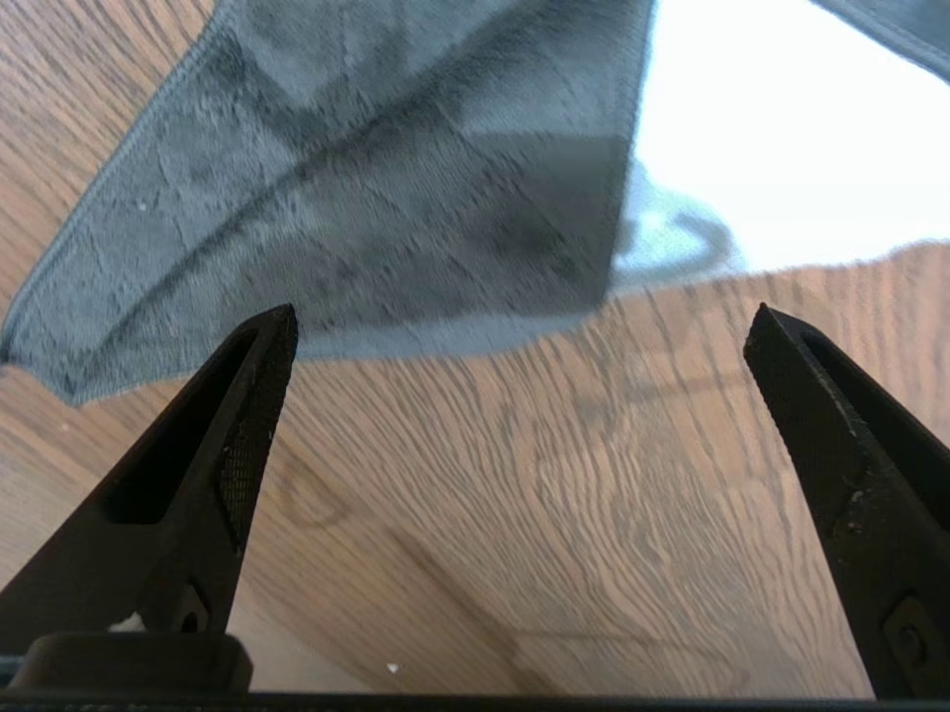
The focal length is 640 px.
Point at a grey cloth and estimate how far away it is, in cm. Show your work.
Position in the image: (366, 169)
Edges: (80, 201), (619, 201)
Apparent size = 619 - 80 = 539 px
Physical size ≈ 15.8 cm
Distance from the camera = focal length × physical size / apparent size = 640 × 15.8 / 539 = 18.8 cm
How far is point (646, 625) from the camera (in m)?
0.373
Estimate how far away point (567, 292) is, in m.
0.200
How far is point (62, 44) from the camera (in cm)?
16.3
